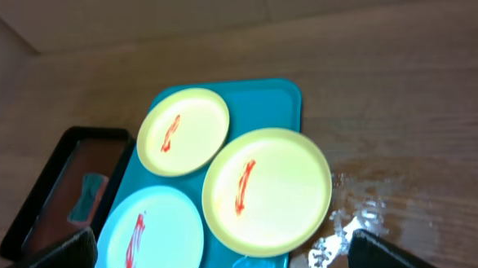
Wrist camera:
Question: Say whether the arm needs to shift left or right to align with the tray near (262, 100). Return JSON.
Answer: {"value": "right"}

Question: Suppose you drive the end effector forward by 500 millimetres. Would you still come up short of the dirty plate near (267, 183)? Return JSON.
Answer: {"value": false}

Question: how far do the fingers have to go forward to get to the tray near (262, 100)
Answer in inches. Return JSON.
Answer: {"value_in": 16.0}

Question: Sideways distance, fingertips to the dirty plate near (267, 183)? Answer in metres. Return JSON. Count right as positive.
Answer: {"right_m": 0.069}

